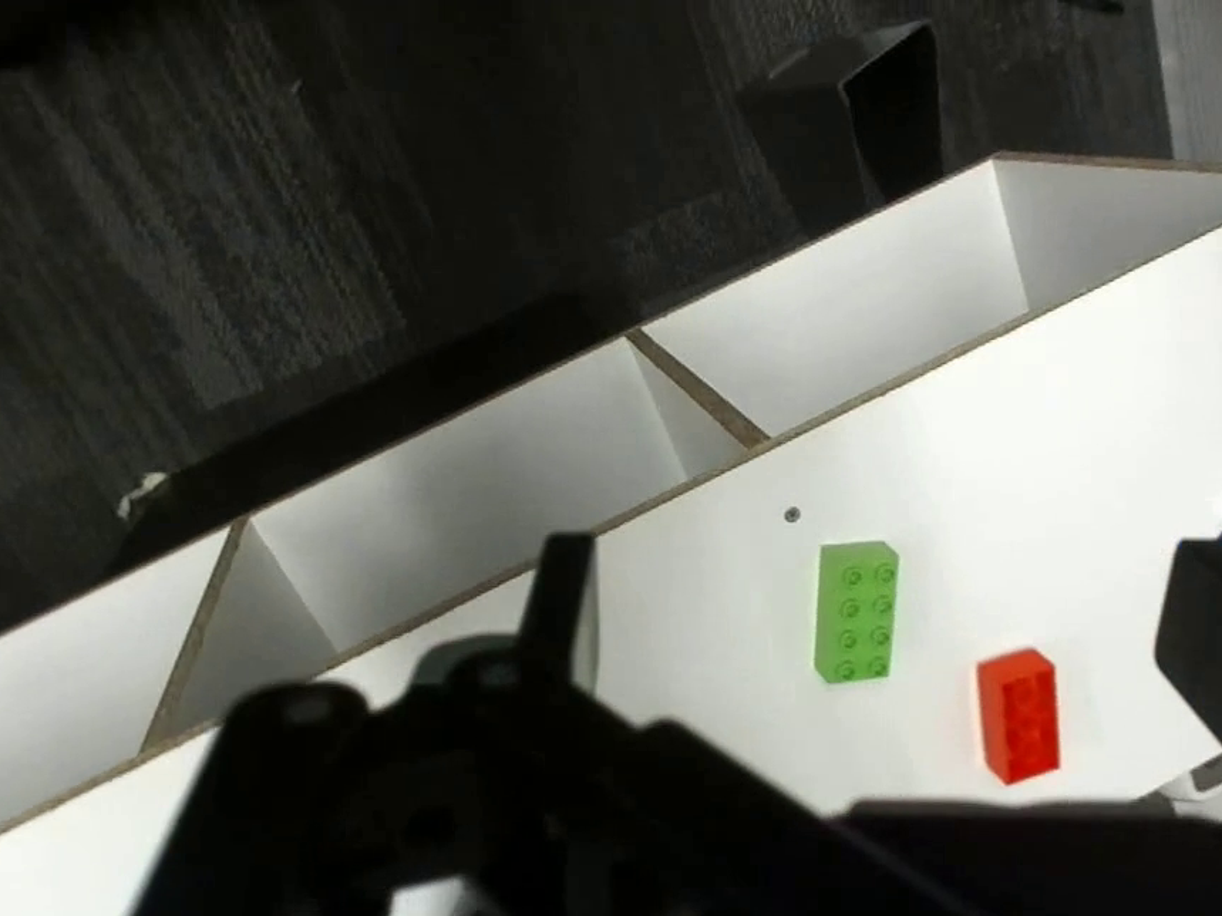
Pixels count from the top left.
will need to grip the green rectangular plastic block located at (855, 609), how wide is it
Report lengths in centimetres. Round it. -> 4 cm.
Does the red block located at (1019, 723) measure wider than 1.8 cm across? (yes/no) -> Yes.
If you measured the red block located at (1019, 723) with a tape, what would you get along its longest side? Report lengths in centimetres. Round it. -> 7 cm.
So how long's the green rectangular plastic block located at (855, 609)? Report lengths in centimetres. Round it. -> 7 cm.
